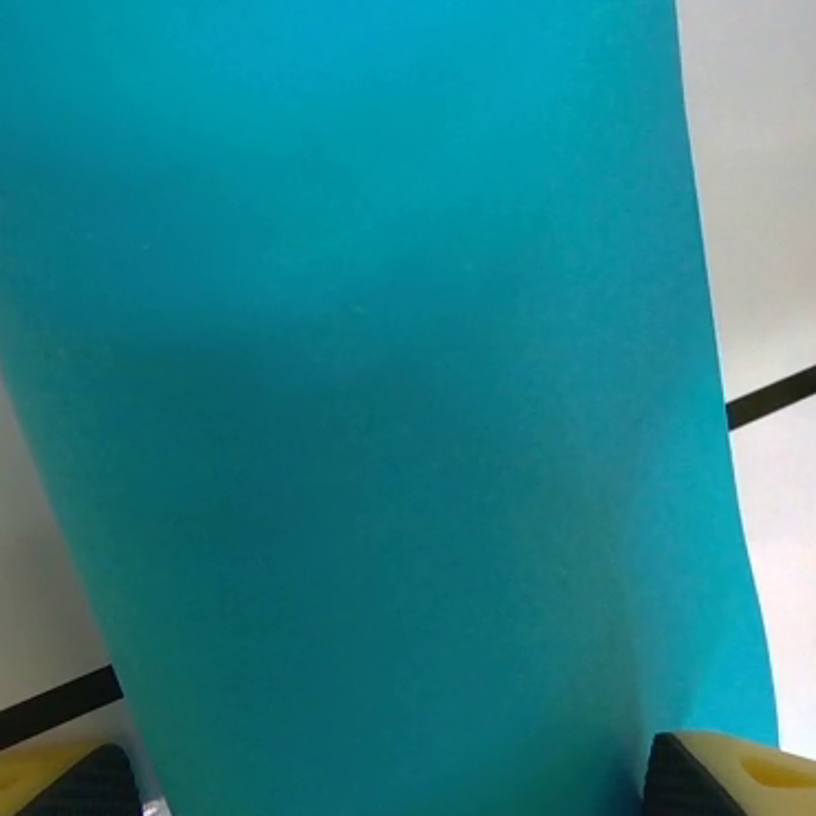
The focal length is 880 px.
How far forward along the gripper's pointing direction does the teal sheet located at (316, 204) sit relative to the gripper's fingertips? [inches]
It's 0.5 in.

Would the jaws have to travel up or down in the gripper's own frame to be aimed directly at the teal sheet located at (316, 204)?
Go up.

